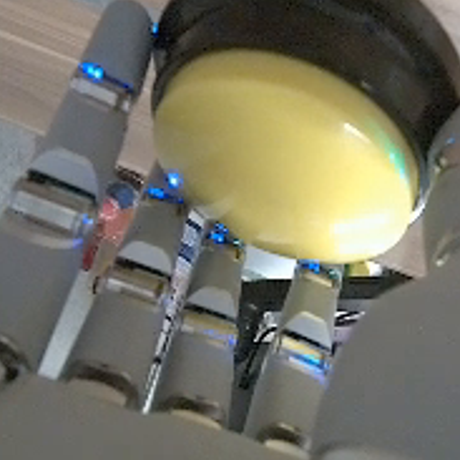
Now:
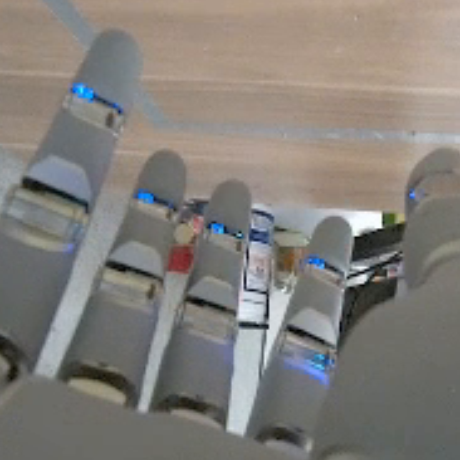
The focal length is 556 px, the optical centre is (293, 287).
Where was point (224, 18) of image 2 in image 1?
out of view
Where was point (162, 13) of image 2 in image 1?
out of view
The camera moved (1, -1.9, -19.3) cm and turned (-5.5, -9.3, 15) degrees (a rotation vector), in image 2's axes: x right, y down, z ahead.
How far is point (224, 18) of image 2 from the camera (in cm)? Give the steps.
Match in image 1: out of view, so can't triangulate
Depth by eye ≈ 34.2 cm
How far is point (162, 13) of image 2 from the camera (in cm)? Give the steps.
Match in image 1: out of view, so can't triangulate
Depth by eye ≈ 34.4 cm
